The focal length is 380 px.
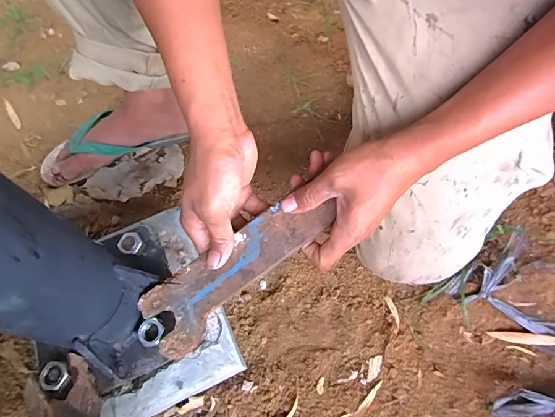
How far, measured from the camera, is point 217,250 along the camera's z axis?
349 millimetres

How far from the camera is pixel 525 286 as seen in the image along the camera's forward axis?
0.47m

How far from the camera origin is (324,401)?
440 mm

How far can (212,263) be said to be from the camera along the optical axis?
34.7 centimetres

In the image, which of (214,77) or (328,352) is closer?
(214,77)

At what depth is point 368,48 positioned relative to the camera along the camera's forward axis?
372 mm

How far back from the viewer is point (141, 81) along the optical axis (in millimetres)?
525

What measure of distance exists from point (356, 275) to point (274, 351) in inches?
5.71

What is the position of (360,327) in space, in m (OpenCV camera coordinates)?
(0.102, 0.148, 0.472)

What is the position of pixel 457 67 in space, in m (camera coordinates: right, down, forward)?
(0.164, -0.129, 0.346)

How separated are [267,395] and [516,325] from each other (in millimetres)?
311

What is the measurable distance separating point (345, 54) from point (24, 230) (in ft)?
2.15

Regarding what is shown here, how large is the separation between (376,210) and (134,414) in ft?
1.03

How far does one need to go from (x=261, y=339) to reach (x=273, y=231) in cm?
18.0

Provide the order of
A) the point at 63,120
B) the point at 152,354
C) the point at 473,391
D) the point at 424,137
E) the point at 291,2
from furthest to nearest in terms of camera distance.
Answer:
the point at 291,2 > the point at 63,120 > the point at 473,391 > the point at 152,354 > the point at 424,137

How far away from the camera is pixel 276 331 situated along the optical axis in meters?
0.48

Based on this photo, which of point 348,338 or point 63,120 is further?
point 63,120

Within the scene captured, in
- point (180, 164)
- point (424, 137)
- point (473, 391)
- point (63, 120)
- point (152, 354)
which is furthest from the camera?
point (63, 120)

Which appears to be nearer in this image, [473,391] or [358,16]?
[358,16]

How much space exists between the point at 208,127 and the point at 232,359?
0.24m

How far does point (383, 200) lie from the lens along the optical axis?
0.33 meters

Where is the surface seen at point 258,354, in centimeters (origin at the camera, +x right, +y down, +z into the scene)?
(-2.4, 17.9, 46.4)

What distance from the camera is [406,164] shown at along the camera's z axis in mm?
320
